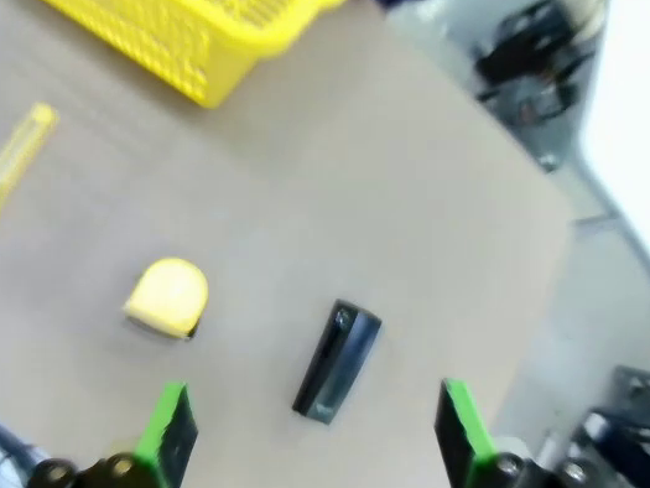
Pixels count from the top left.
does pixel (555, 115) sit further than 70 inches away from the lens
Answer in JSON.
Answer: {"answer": false}
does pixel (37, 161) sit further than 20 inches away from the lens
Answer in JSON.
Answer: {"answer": false}
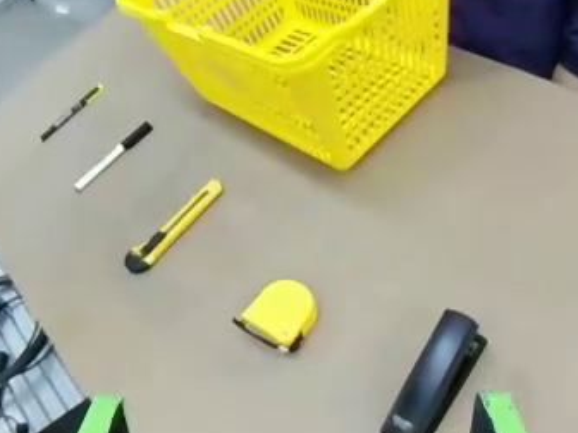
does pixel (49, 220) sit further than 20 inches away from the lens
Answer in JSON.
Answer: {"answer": true}
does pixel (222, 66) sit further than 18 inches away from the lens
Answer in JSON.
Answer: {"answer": true}
